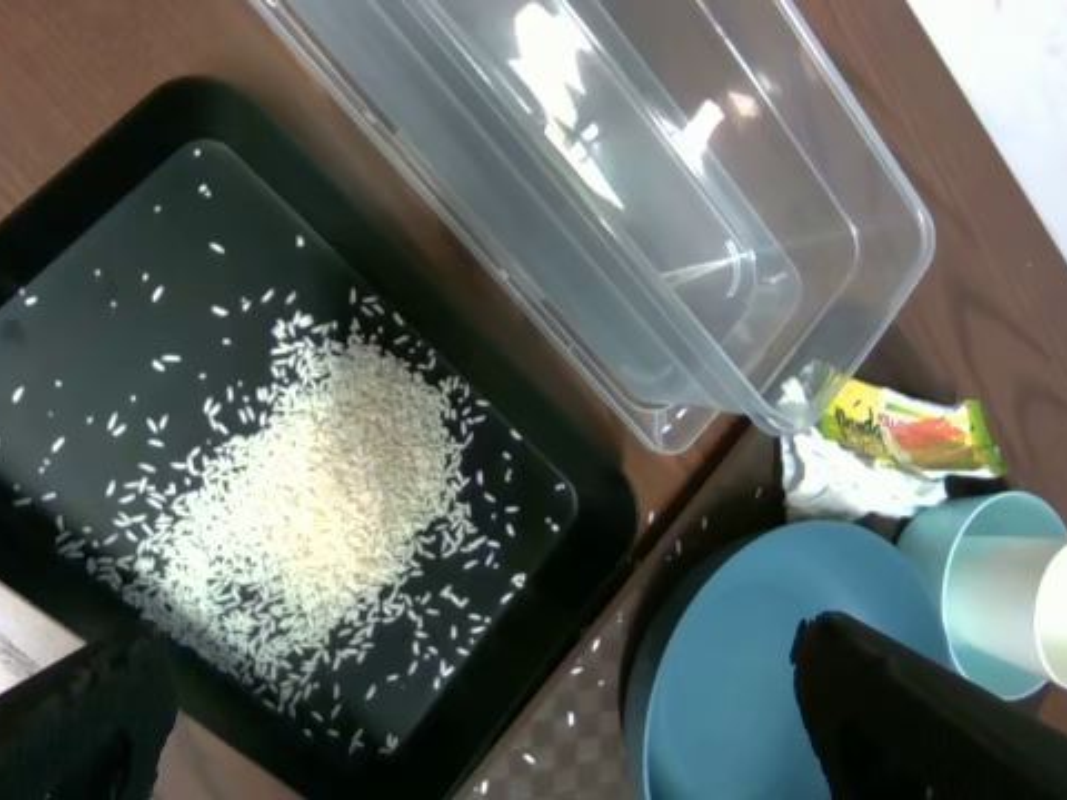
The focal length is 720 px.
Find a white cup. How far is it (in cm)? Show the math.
Position in the image: (1034, 598)
Edges: (1032, 672), (1040, 539)
Apparent size = sqrt((1040 - 1032)^2 + (672 - 539)^2) = 133 px
Actual size: about 6.8 cm
Distance from the camera = focal length * actual size / apparent size = 720 * 6.8 / 133 = 36.8 cm
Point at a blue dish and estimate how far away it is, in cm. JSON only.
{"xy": [719, 741], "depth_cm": 39.1}
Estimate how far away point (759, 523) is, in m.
0.403
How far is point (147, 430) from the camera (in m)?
0.292
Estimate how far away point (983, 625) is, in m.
0.385
